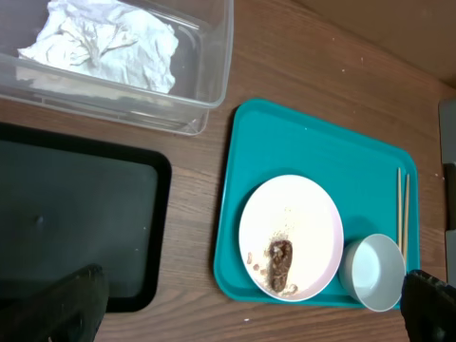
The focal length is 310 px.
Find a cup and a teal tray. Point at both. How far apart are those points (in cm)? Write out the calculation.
Cup: at (371, 269), depth ~ 53.5 cm
Teal tray: at (287, 142), depth ~ 51.9 cm
Difference across the image ~ 26.4 cm
Depth difference = 53.5 - 51.9 = 1.6 cm
Distance = sqrt(difference across the image**2 + depth difference**2) = sqrt(26.4**2 + 1.6**2) = 26.4 cm
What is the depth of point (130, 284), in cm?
37.1
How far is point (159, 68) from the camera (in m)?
0.384
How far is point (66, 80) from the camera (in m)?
0.324
